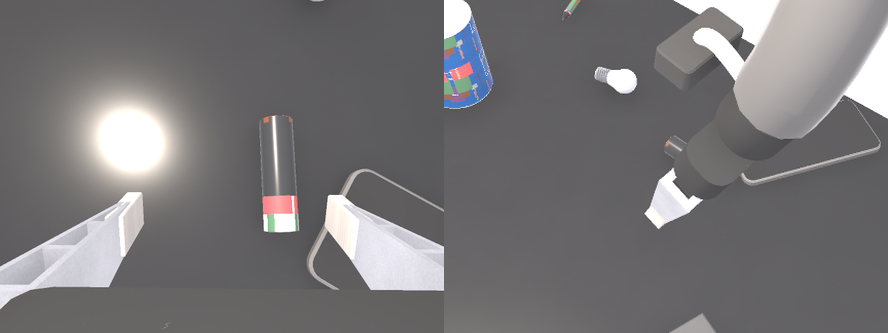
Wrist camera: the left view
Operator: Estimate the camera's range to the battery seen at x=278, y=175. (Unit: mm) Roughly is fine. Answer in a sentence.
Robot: Relative to the camera, the battery seen at x=278, y=175 sits at a depth of 174 mm.
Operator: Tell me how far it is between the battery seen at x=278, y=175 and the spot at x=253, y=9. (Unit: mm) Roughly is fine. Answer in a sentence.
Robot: The distance from the battery seen at x=278, y=175 to the spot at x=253, y=9 is 127 mm.
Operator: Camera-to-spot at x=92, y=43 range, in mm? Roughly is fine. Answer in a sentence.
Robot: The estimated depth of the spot at x=92, y=43 from the camera is 210 mm.
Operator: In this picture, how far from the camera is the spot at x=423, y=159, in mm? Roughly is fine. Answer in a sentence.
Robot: Relative to the camera, the spot at x=423, y=159 sits at a depth of 196 mm.
